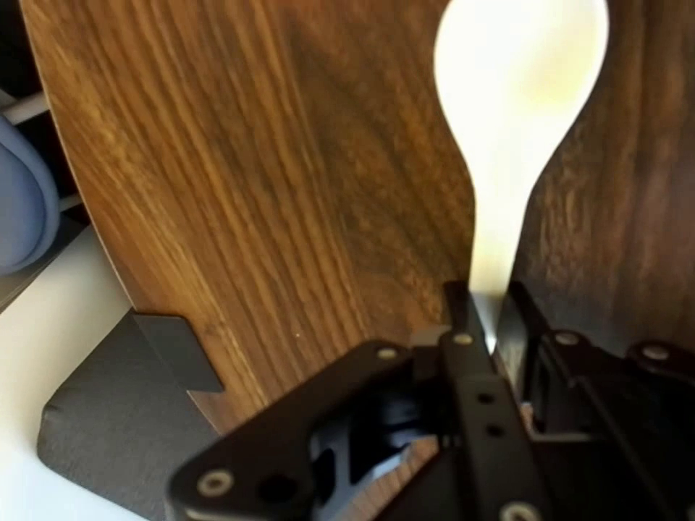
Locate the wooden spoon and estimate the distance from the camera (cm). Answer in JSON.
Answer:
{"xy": [508, 137], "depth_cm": 13.5}

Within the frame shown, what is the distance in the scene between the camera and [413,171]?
0.156 m

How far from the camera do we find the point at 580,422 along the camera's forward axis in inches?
3.93

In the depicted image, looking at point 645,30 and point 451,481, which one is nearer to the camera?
point 451,481

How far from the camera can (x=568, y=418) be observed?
0.351ft

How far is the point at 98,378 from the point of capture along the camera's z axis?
50.39 inches

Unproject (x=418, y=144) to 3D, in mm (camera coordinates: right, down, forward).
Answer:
(20, -33, 150)

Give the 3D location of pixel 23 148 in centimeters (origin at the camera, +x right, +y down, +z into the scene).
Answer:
(-74.3, -25.8, 128.6)

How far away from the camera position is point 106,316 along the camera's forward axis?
66.33 inches

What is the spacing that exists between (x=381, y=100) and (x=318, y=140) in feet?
0.079

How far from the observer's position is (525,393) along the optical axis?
5.43 inches

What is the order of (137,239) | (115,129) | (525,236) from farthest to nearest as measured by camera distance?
(137,239) → (115,129) → (525,236)

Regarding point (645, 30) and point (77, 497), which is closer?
point (645, 30)

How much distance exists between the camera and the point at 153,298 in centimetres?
23.5

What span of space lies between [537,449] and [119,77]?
6.16 inches

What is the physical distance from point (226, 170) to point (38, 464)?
147.0cm

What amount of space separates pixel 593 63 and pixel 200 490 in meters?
0.120

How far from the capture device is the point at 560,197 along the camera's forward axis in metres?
0.146
